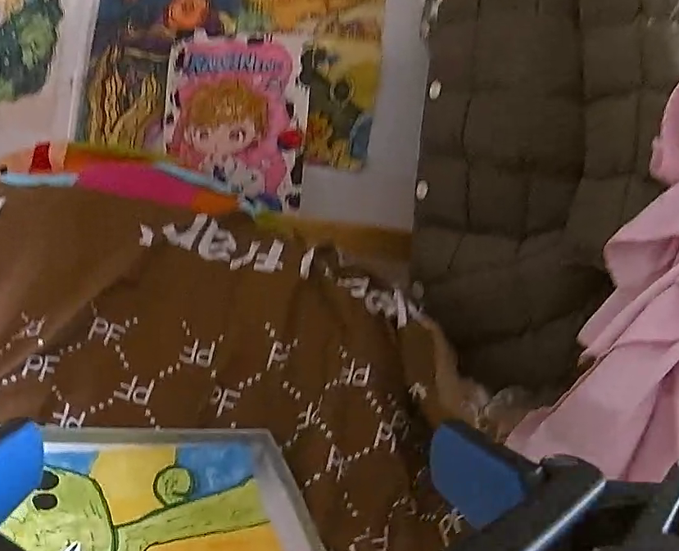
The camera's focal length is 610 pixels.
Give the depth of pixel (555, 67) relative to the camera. 25.7in
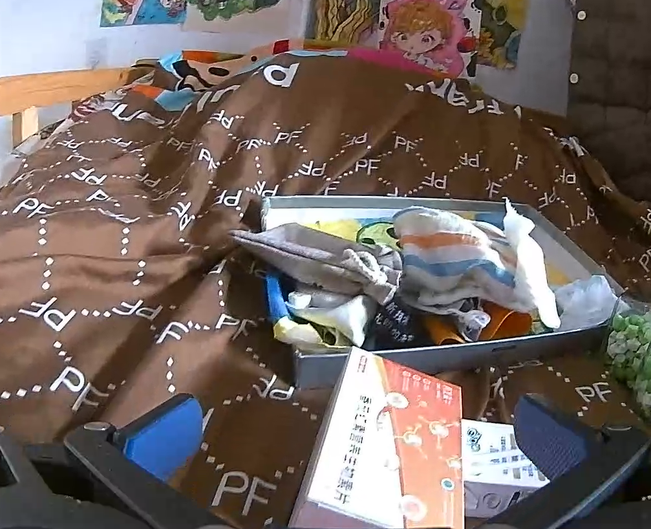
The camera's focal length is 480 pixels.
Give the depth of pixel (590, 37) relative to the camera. 30.4in
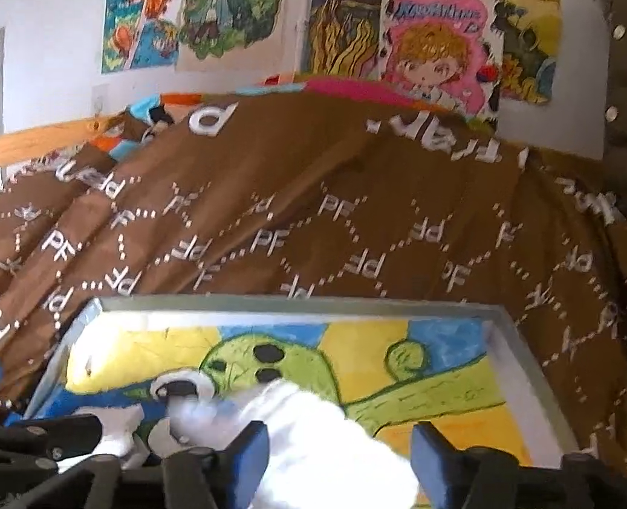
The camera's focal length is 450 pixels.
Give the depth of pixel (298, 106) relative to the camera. 22.1in
